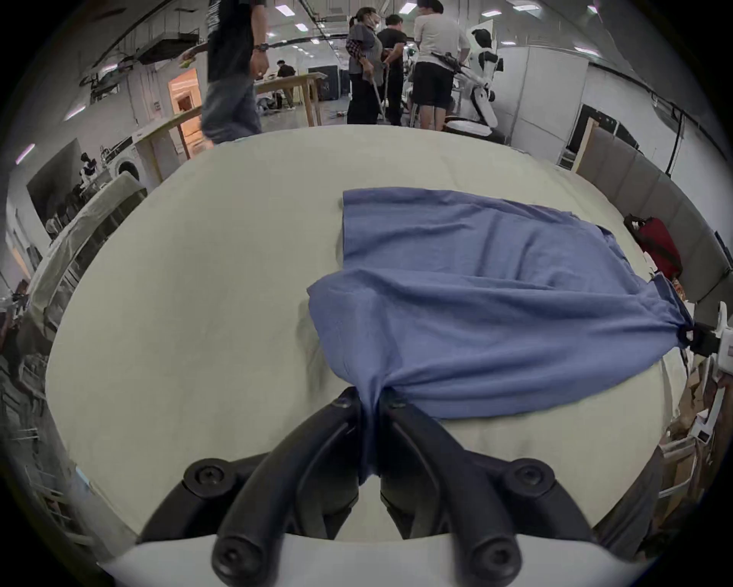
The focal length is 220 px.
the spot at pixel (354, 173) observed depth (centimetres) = 37.3
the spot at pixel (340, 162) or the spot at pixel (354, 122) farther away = spot at pixel (354, 122)
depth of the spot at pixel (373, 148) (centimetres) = 48.2
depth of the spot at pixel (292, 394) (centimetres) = 14.9
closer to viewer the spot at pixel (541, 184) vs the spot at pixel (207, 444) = spot at pixel (207, 444)
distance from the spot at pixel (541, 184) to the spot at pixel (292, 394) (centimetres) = 74.3
